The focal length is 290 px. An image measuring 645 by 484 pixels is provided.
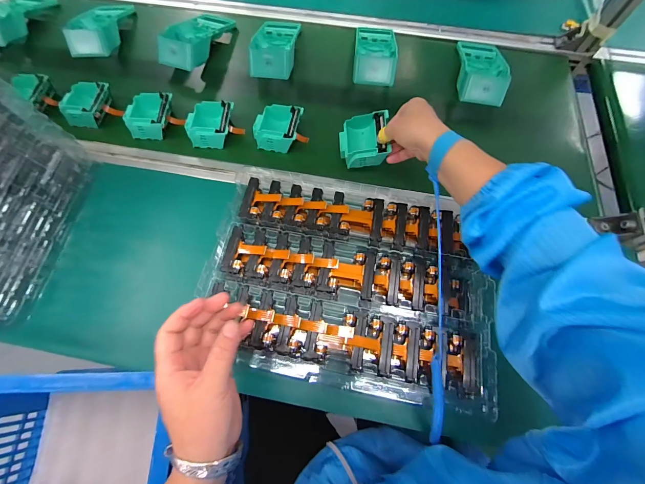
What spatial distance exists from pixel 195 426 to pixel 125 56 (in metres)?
0.78

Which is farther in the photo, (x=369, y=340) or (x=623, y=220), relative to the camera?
(x=623, y=220)

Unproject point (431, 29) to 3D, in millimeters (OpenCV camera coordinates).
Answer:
(253, -493, 670)

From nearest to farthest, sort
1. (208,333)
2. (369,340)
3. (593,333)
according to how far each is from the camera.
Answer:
(593,333) → (208,333) → (369,340)

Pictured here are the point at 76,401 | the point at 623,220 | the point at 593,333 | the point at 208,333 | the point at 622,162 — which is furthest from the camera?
the point at 76,401

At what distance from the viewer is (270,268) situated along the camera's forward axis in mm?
391

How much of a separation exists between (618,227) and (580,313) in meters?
0.35

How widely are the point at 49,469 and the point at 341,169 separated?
0.86 metres

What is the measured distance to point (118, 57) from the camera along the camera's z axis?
24.84 inches

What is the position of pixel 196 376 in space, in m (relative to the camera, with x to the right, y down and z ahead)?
(-0.105, 0.111, 0.239)

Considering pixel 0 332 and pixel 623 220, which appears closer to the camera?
pixel 0 332

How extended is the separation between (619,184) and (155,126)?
88.0 cm

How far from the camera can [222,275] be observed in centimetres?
39.0

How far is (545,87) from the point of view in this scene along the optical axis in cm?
64.4

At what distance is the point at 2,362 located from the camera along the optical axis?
1097 mm

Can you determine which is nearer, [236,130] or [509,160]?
[236,130]

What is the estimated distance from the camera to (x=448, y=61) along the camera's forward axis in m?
0.67

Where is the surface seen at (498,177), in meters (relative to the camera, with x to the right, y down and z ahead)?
(0.176, -0.065, 0.287)

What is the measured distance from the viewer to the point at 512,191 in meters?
0.27

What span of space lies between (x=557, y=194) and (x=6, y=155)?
0.62 m

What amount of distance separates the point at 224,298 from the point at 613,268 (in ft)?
1.09

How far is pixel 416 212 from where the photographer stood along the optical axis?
42.1 cm

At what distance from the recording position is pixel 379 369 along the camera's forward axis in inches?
13.54
